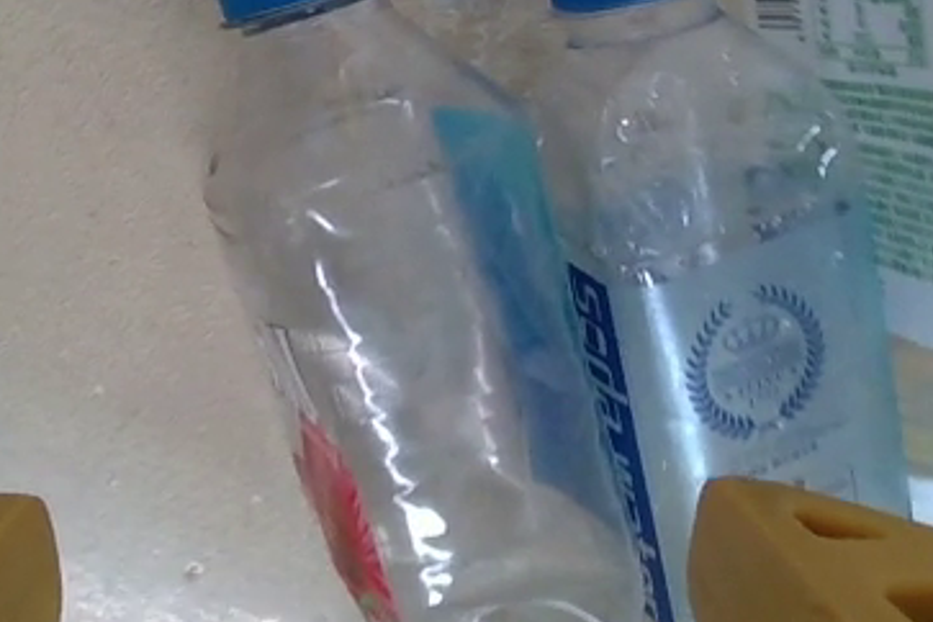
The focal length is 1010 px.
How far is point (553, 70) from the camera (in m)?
0.188
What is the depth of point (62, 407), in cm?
20.2
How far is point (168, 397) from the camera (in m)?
0.208
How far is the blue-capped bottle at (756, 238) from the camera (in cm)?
19.0
